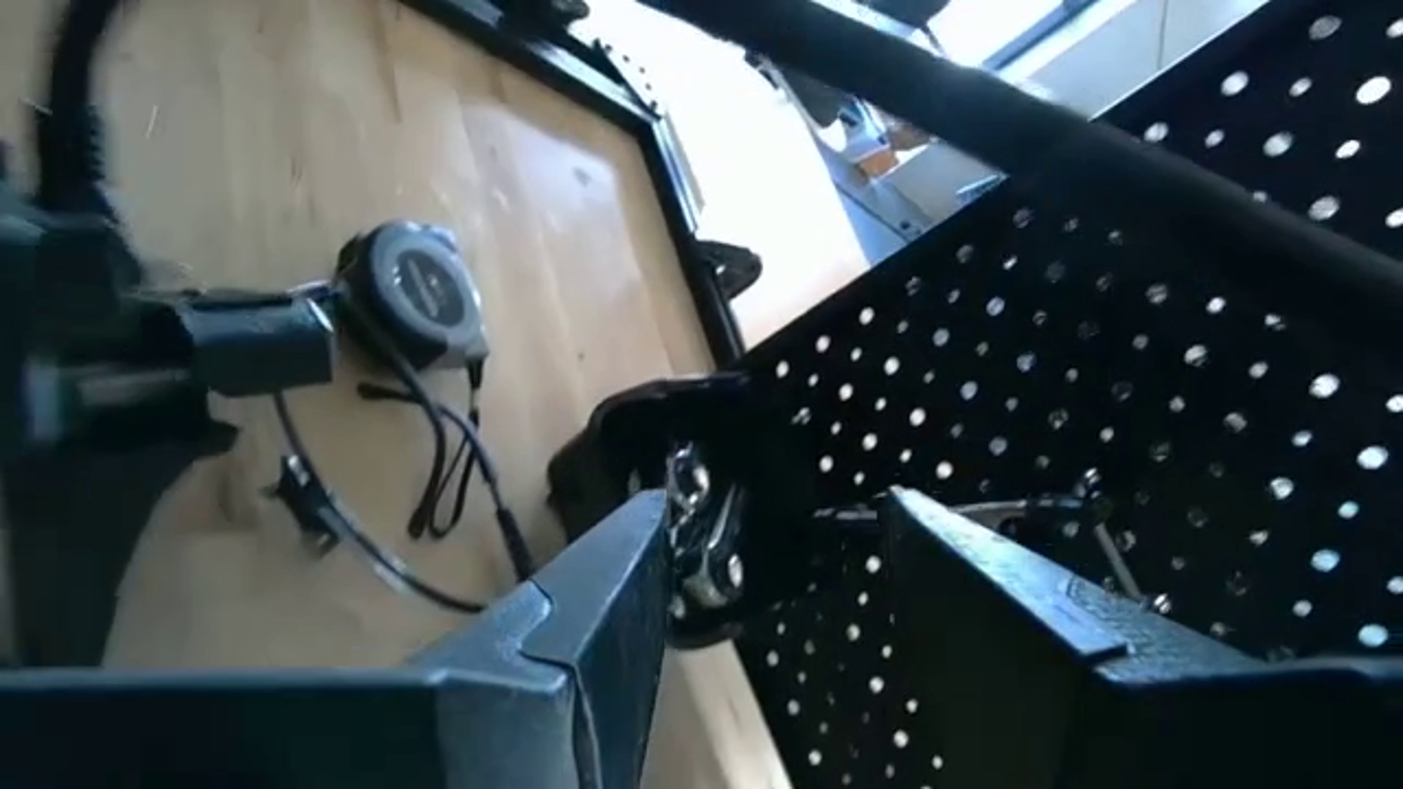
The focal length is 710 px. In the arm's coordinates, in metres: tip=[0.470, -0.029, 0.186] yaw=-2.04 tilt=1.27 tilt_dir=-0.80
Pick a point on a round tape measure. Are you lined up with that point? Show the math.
Round tape measure: at (413, 279)
Spot straight below the gripper: (264, 776)
Gap right in the picture ~ -0.030 m (measured in the arm's xy plane; from this camera angle, the point appears right of the landing spot)
Gap up in the picture ~ 0.179 m
Picture right, in the arm's axes = (cos(yaw), sin(yaw)) = (cos(-2.04), sin(-2.04)) = (-0.452, -0.892)
Picture up, in the arm's axes = (-sin(yaw), cos(yaw)) = (0.892, -0.452)
Move = gap right * picture right + gap up * picture up = -0.030 * (-0.452, -0.892) + 0.179 * (0.892, -0.452) = (0.173, -0.054) m
New position = tip + move = (0.470, -0.029) + (0.173, -0.054) = (0.643, -0.083) m
Length of the move = sqrt(0.173**2 + (-0.054)**2) = 0.181 m
Lined up (within 0.02 m)? 0.181 >= 0.02, so no
